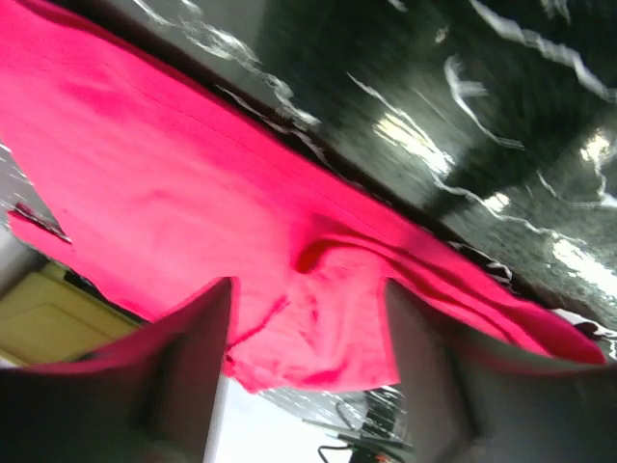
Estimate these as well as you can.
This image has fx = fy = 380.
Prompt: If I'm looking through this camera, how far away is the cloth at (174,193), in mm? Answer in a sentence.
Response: The distance from the camera to the cloth at (174,193) is 206 mm.

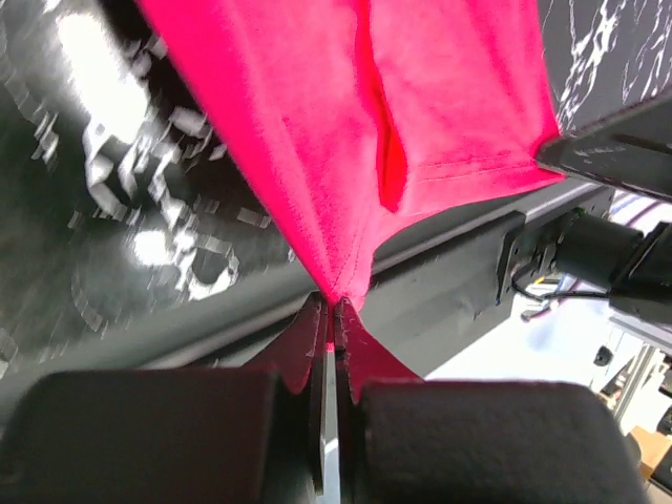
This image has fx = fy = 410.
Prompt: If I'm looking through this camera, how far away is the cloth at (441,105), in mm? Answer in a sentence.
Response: The distance from the camera to the cloth at (441,105) is 212 mm.

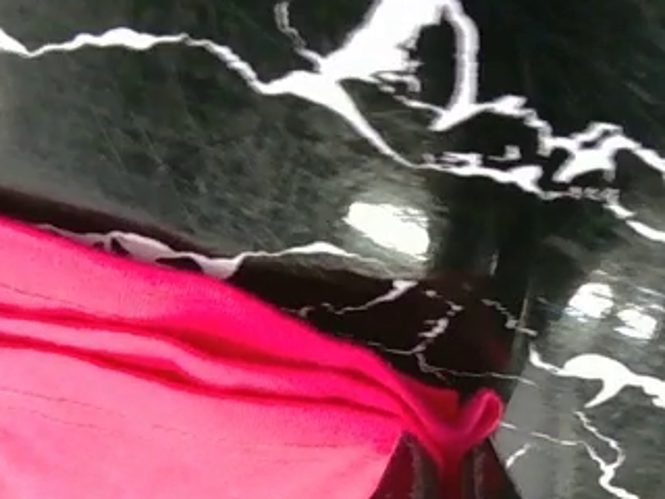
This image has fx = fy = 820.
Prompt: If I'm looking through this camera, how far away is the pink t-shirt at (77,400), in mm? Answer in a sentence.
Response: The distance from the camera to the pink t-shirt at (77,400) is 157 mm.

